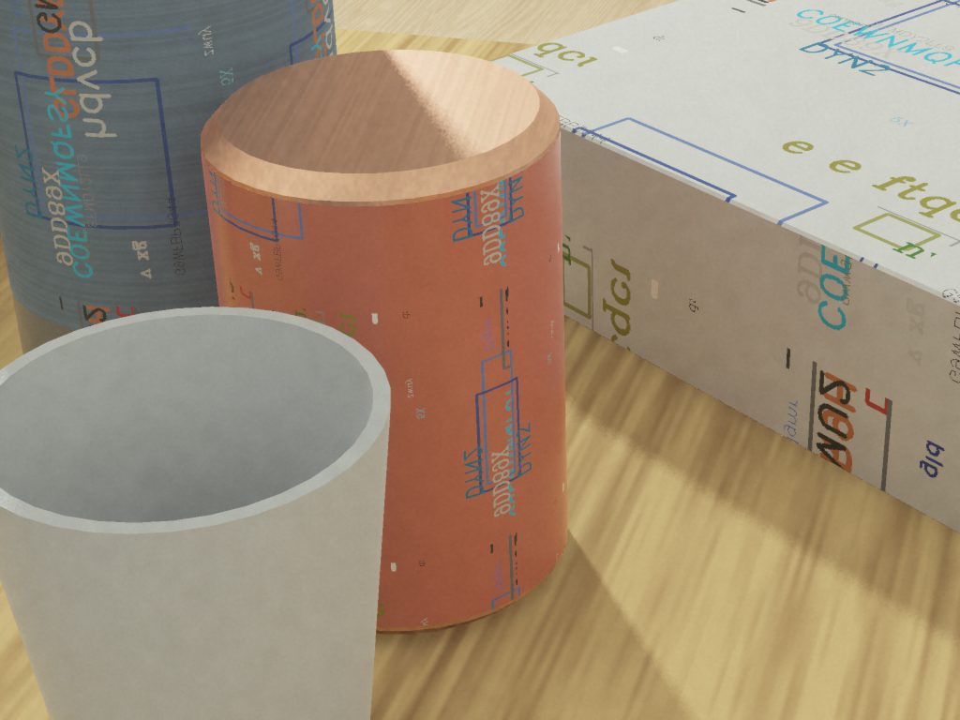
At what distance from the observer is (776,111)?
513mm

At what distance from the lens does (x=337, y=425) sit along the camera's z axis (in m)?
0.35

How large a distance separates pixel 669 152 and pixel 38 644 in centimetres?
23.6

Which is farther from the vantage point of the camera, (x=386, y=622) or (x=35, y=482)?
(x=386, y=622)

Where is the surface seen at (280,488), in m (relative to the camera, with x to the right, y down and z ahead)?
(-0.038, 0.024, 0.363)

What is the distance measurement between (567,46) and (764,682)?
0.23 m

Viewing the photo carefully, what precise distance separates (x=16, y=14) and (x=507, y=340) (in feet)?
0.44

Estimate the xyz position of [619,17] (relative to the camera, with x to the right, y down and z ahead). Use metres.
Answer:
(0.185, -0.455, 2.538)

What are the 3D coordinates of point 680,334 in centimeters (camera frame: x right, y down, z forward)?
(5.2, -0.7, 50.0)

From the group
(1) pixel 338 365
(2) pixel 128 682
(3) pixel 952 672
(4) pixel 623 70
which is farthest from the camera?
(4) pixel 623 70

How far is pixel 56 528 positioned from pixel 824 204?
0.764ft

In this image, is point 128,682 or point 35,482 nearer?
point 128,682

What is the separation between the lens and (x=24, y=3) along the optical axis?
1.375 ft

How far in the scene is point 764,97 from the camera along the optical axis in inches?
20.56

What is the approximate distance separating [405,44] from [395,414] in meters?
0.38

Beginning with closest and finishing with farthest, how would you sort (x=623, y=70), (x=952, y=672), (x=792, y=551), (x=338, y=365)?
1. (x=338, y=365)
2. (x=952, y=672)
3. (x=792, y=551)
4. (x=623, y=70)

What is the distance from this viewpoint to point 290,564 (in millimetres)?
304

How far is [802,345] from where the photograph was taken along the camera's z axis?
463mm

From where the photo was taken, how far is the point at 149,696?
0.31 m

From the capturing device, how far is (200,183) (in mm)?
438

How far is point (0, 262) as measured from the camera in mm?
584

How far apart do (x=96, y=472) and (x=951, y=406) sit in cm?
19.2
